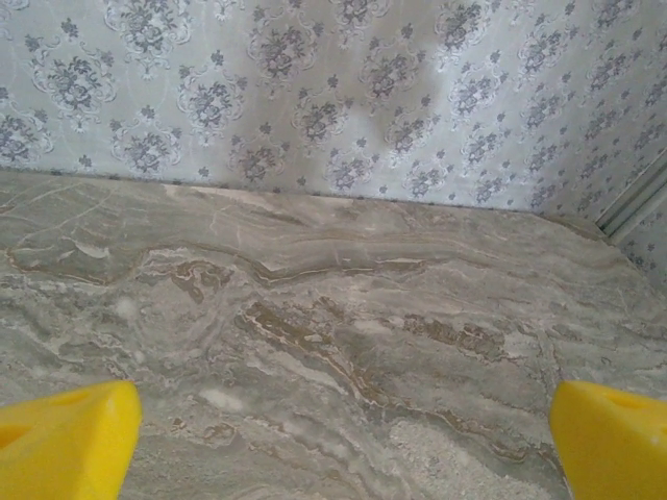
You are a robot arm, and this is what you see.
**How far back from the lens is the spot at pixel (x=353, y=332)? Round it.**
Approximately 0.39 metres.

**At what distance from the camera does the spot at pixel (x=66, y=28) appear? Round it.**
I'd say 0.33 metres.

**am i right that the spot at pixel (x=235, y=455) is further from camera than the spot at pixel (x=554, y=93)
(Y/N)**
N

**Find the distance between the spot at pixel (x=585, y=402) and the camera. Round it.**
It's roughly 0.09 metres from the lens.

**How far away from the viewer does the spot at pixel (x=559, y=78) sit? Round it.**
About 0.50 metres.

**Find the depth of the spot at pixel (x=108, y=39). Round it.**
I'd say 0.34 metres.

**Quick check: how far is the spot at pixel (x=559, y=78) from the spot at pixel (x=585, y=402)? Round it.**
I'd say 0.53 metres.

